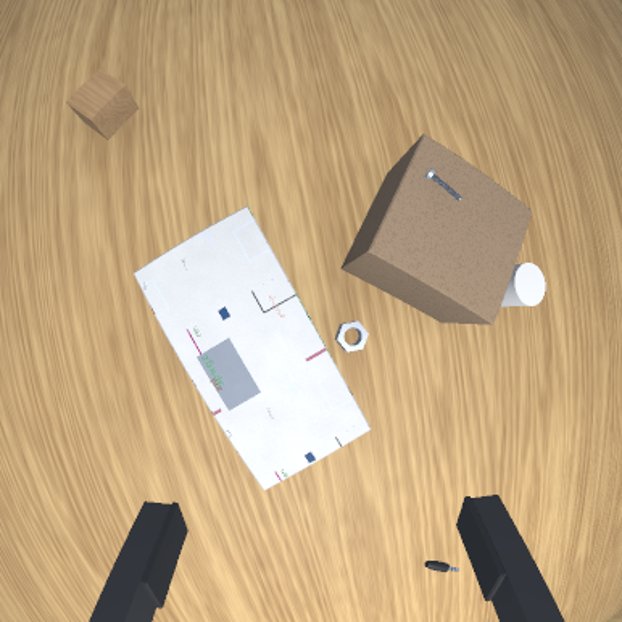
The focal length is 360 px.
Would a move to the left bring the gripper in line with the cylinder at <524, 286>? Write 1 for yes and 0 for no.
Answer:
0
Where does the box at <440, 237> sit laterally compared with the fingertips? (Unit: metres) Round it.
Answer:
right by 0.06 m
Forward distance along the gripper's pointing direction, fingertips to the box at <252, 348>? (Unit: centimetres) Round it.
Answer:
10 cm
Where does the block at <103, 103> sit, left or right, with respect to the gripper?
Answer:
left
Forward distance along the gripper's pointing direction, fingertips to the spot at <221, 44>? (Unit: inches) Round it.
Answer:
7 in
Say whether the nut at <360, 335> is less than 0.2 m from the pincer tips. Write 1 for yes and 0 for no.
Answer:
1
